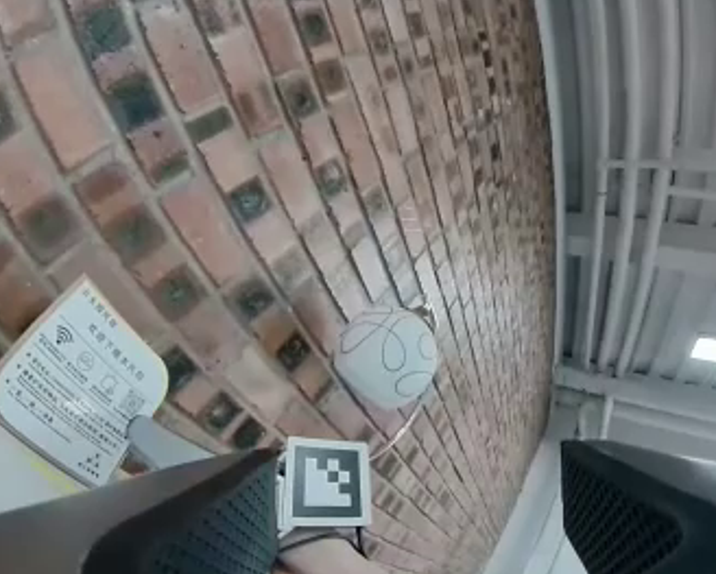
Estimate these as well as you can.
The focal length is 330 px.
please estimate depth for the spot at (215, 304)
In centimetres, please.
approx. 36.5 centimetres
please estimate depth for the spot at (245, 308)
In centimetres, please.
approx. 39.3 centimetres
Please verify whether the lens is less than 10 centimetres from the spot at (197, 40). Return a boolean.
false
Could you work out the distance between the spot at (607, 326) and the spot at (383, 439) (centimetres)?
approx. 192.0 centimetres
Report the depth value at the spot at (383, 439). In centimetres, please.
approx. 64.7 centimetres
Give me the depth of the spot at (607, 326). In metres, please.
approx. 1.755 metres
